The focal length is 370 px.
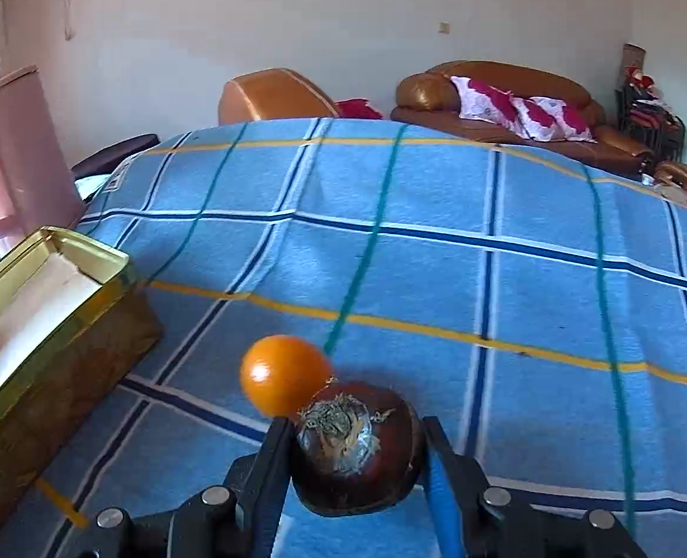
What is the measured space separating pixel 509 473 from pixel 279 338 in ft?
0.359

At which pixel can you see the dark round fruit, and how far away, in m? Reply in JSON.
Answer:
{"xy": [356, 450], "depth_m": 0.092}

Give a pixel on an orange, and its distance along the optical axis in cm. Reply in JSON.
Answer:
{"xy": [284, 376], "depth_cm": 13.3}

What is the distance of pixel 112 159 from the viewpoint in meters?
1.556

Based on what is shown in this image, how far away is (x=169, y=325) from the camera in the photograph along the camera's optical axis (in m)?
0.205

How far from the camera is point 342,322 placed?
0.194 metres

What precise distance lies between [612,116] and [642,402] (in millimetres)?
4270

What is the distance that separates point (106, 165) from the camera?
154.7cm

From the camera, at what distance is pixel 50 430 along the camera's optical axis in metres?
0.128

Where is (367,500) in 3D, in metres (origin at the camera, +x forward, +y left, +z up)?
(0.087, -0.006, -0.060)

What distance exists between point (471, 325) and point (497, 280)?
0.134ft

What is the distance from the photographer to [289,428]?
0.105 m

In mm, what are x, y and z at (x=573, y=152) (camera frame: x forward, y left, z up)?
(1947, -1486, 896)

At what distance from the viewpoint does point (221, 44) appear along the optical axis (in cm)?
184.5

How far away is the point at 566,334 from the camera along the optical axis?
0.566 feet

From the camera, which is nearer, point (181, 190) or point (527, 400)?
point (527, 400)

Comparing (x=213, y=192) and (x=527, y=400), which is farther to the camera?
(x=213, y=192)

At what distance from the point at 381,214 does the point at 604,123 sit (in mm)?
3557

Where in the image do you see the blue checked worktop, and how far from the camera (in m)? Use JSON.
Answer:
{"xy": [526, 305], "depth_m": 0.190}

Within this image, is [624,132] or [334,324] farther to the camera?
[624,132]
